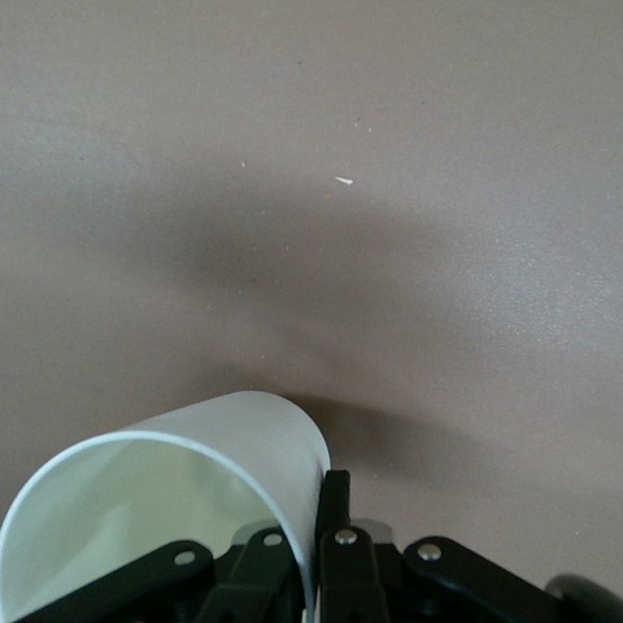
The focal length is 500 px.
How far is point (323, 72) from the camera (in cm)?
18.3
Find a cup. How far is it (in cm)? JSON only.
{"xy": [97, 528], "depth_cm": 14.5}
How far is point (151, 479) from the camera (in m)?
0.172
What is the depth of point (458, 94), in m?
0.180
